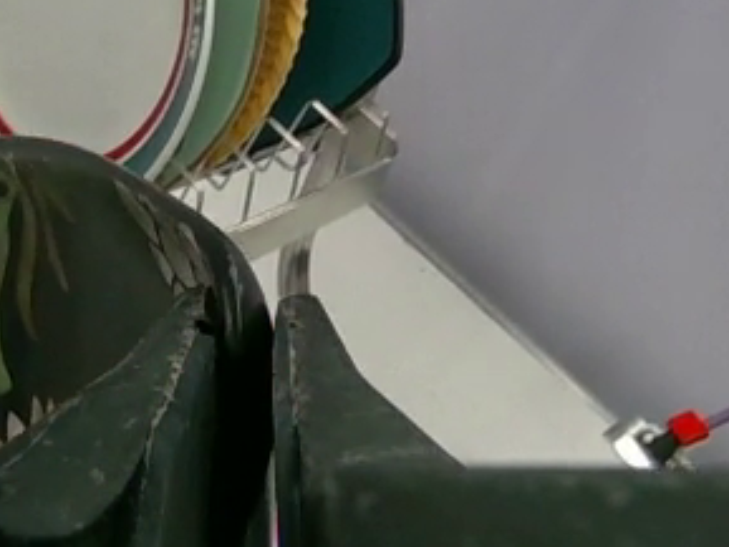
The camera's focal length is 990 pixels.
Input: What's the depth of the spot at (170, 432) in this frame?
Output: 0.094 m
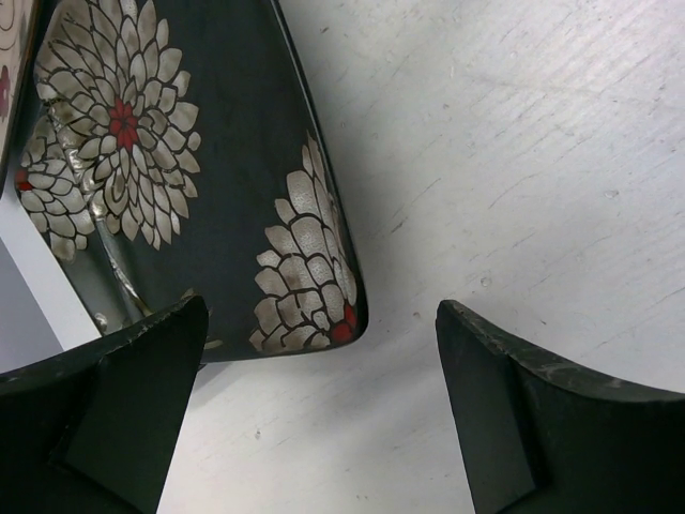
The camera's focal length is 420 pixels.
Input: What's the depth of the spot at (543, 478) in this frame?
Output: 0.073 m
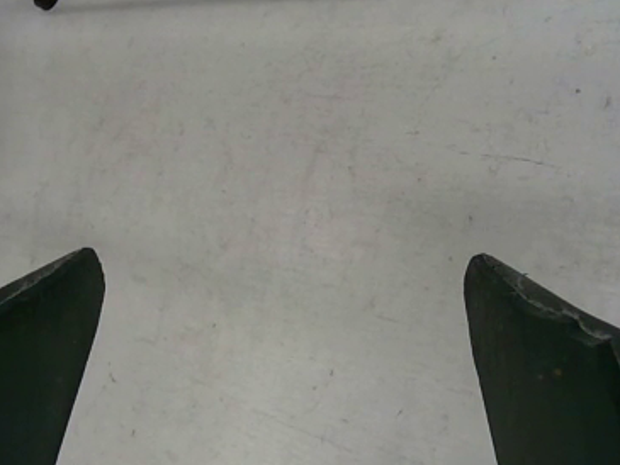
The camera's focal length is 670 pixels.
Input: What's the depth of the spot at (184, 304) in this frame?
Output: 0.338 m
